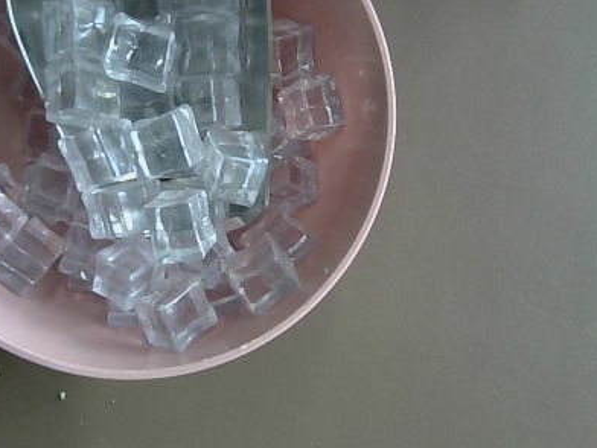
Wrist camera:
Q1. If you stretched a string from the spot at (x=247, y=29) straight to the spot at (x=404, y=174), how long would it be?
Options: 14 cm | 25 cm | 79 cm | 44 cm
A1. 14 cm

Q2. I'd like to know how much farther the spot at (x=404, y=174) is than the spot at (x=247, y=29) from where the camera is.
Options: 10 cm | 7 cm
A2. 10 cm

Q3. Tell me the distance from the viewpoint to the spot at (x=165, y=361).
Options: 27 cm | 46 cm
A3. 27 cm

Q4. how far away is the spot at (x=165, y=361) from the spot at (x=256, y=339)
Options: 7 cm | 4 cm | 2 cm | 12 cm
A4. 4 cm

Q5. How far does the spot at (x=256, y=339) lie from the point of view of this shot?
Options: 14 cm | 49 cm | 27 cm | 89 cm
A5. 27 cm

Q6. What's the depth of the spot at (x=319, y=393) in this frame?
Options: 224 cm | 123 cm | 67 cm | 37 cm
A6. 37 cm

